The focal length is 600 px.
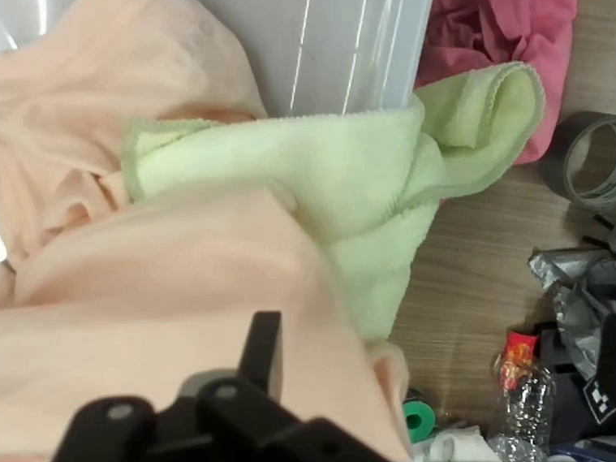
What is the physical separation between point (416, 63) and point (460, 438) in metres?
0.49

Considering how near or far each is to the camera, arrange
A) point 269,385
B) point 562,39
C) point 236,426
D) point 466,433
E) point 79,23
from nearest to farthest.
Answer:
point 236,426 → point 269,385 → point 79,23 → point 562,39 → point 466,433

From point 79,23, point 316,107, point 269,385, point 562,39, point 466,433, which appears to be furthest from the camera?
point 466,433

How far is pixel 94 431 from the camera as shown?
10.2 cm

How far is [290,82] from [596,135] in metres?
0.42

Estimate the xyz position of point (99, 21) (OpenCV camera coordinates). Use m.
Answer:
(-0.088, -0.089, 0.260)

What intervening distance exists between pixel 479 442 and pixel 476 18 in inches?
16.11

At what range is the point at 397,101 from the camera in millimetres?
206

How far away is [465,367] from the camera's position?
644 mm

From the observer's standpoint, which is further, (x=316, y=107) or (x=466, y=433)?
(x=466, y=433)

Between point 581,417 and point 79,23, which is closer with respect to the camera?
point 79,23

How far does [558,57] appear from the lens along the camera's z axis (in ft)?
1.70

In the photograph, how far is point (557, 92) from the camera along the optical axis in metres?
0.52

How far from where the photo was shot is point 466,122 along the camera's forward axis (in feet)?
0.89

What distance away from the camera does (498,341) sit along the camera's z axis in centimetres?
63.8

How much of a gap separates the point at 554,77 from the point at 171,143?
0.40 m

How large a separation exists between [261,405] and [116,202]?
164mm

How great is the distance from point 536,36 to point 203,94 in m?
0.36

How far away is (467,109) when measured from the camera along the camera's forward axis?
272 millimetres

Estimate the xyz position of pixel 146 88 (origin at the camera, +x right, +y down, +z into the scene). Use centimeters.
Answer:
(-6.9, -6.1, 26.1)

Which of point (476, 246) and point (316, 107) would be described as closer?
point (316, 107)

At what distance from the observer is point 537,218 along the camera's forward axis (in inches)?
23.81

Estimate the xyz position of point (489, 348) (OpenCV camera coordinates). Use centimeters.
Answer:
(19.9, 12.9, 64.0)
